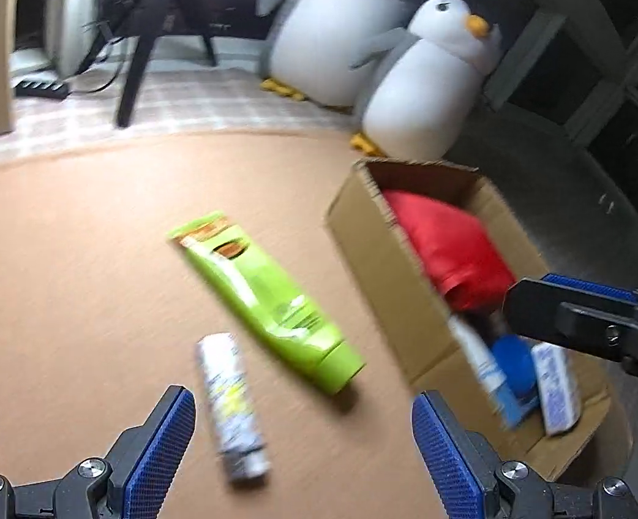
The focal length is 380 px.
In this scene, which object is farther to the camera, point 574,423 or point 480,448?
point 574,423

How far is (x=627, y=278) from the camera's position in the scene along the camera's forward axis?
1.962ft

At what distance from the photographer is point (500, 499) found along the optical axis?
62 mm

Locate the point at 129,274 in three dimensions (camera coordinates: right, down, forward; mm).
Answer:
(-119, 8, 215)

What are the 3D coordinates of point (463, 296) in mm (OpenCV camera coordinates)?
(99, 24, 243)

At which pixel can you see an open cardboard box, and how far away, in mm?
(363, 235), 263 mm

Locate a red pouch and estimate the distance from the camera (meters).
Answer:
(455, 247), 0.263 meters

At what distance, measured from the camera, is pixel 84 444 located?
145 mm

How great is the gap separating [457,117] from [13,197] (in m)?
0.418

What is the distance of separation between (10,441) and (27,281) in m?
0.100

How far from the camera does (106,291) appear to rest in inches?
7.96

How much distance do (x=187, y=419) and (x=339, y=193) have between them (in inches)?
8.37

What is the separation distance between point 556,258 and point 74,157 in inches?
22.96

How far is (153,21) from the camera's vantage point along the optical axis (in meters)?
0.270

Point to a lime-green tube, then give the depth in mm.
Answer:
(268,302), 226 mm

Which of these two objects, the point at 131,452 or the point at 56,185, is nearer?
the point at 131,452

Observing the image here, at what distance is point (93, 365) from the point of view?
6.79 inches

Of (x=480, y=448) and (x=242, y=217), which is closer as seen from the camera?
(x=480, y=448)

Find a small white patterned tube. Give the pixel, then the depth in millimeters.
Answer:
[232, 406], 181 millimeters

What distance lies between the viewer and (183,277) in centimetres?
22.9

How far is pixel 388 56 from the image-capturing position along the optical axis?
34.5 cm
